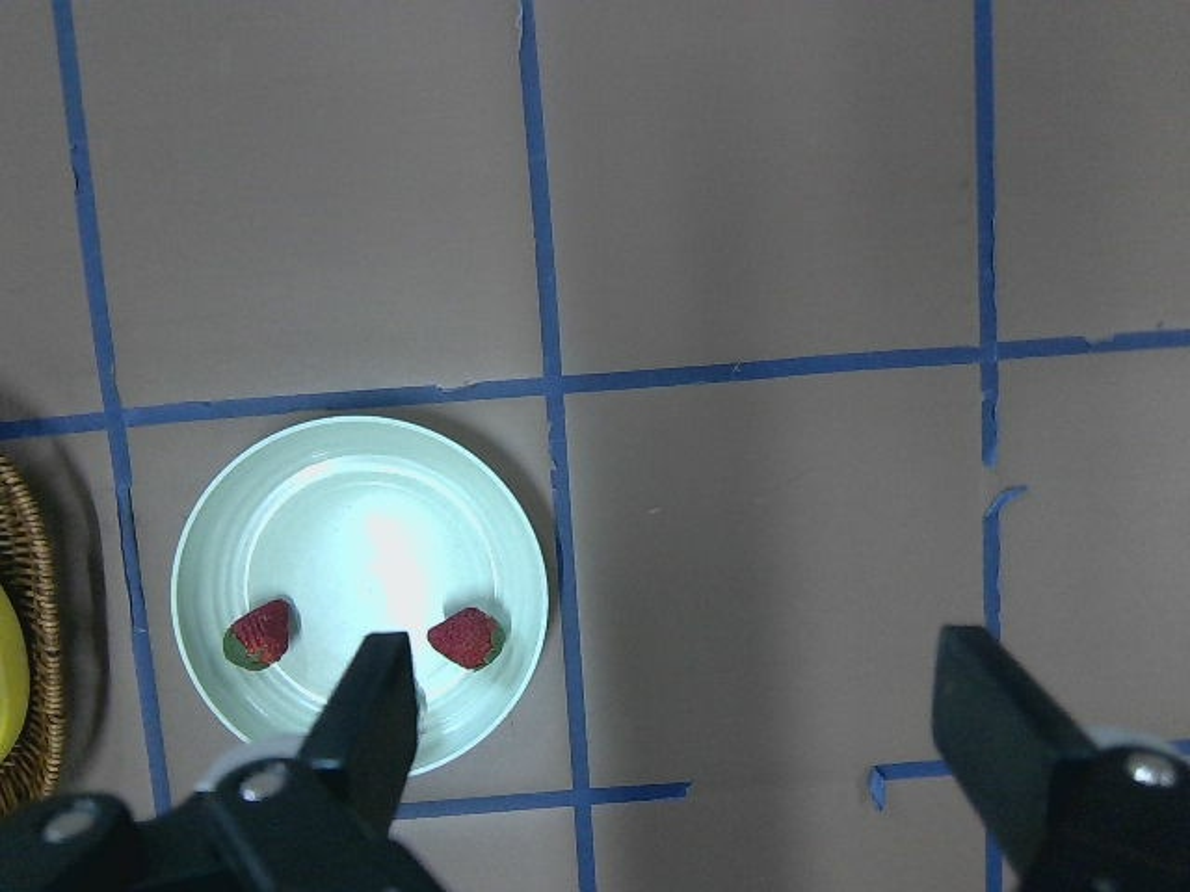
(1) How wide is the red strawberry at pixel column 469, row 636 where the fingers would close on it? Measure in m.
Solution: Around 0.033 meters across.
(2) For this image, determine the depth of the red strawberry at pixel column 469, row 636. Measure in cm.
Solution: Roughly 45.8 centimeters from the viewpoint.
